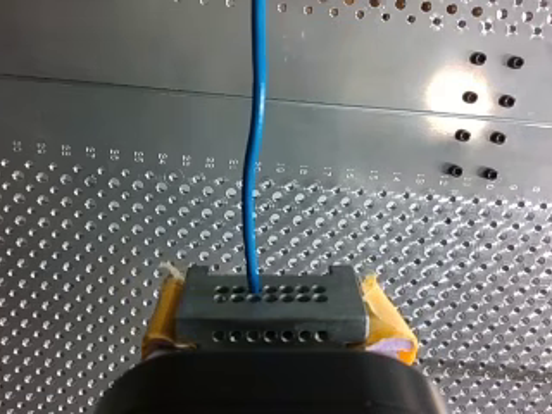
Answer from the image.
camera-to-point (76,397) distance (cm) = 50
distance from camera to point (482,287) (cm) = 48
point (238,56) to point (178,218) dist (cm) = 15
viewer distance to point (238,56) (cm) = 41
